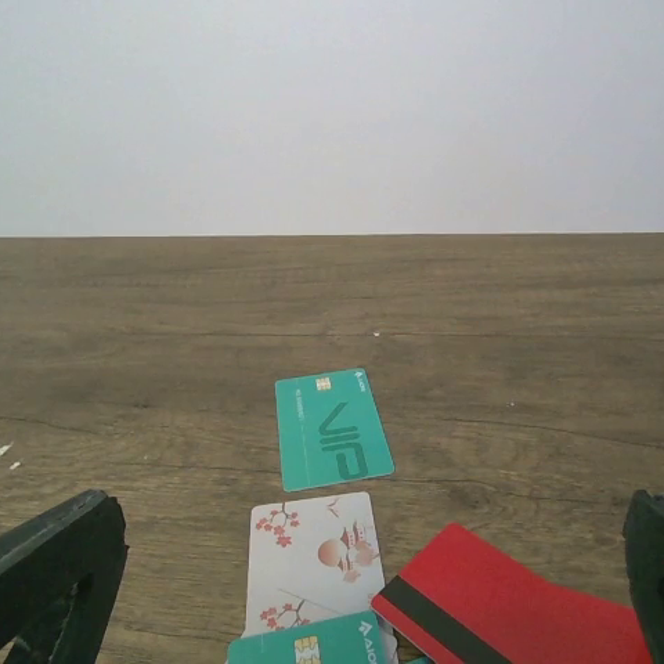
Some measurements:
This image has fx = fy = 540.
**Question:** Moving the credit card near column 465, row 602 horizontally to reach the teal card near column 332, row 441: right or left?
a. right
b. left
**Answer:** b.

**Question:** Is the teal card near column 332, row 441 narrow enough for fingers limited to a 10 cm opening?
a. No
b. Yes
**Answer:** b.

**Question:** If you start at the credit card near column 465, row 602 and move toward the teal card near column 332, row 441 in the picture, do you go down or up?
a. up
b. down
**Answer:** a.

